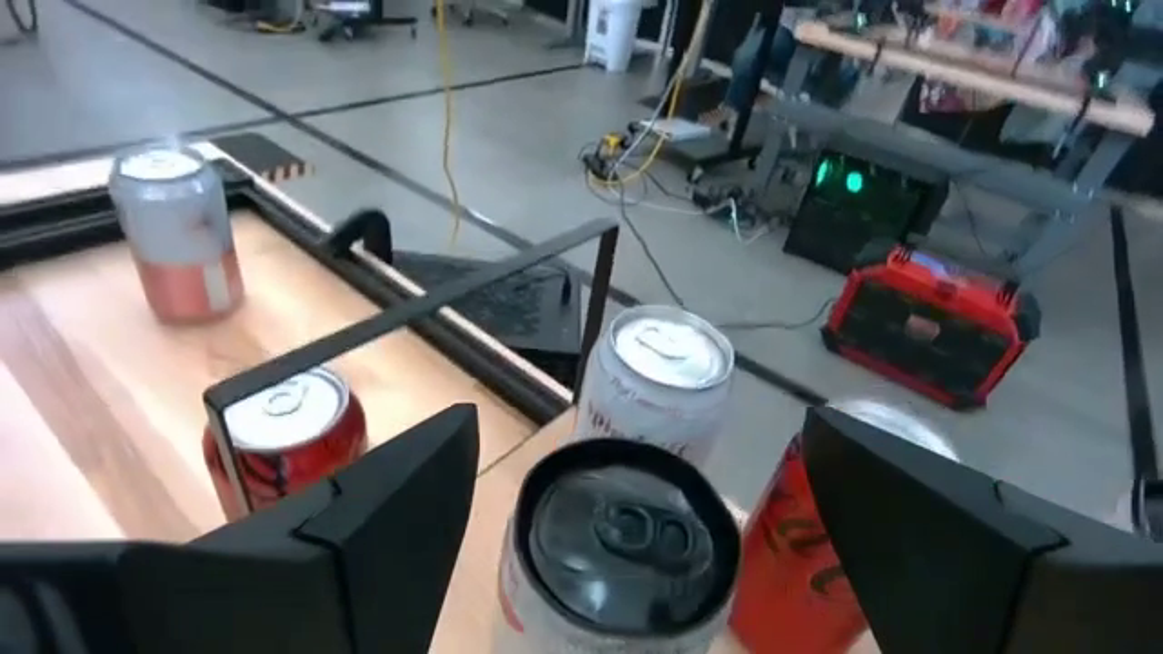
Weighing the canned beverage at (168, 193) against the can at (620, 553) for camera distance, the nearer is the can.
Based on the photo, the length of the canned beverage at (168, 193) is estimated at 0.127 m.
